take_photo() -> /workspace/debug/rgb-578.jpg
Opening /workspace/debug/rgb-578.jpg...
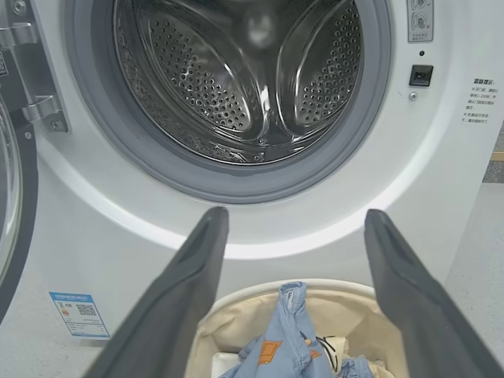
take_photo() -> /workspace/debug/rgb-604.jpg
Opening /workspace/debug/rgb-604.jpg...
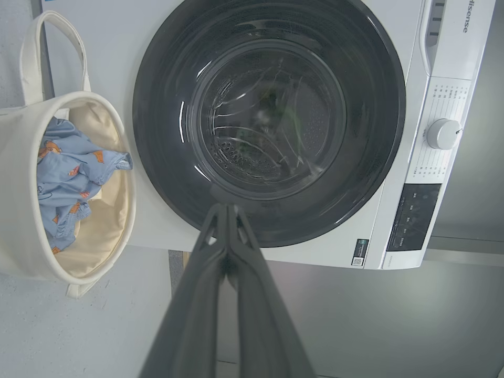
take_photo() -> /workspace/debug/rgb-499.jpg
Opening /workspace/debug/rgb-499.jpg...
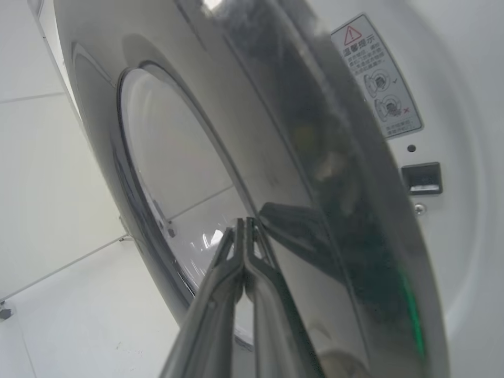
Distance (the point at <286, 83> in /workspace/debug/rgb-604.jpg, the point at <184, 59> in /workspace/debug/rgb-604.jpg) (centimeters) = 19.5
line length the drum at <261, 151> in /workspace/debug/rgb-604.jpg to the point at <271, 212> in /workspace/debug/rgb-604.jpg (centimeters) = 12.7
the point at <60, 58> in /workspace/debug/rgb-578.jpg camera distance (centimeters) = 37.7
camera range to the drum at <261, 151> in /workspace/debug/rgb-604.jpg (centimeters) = 53.3
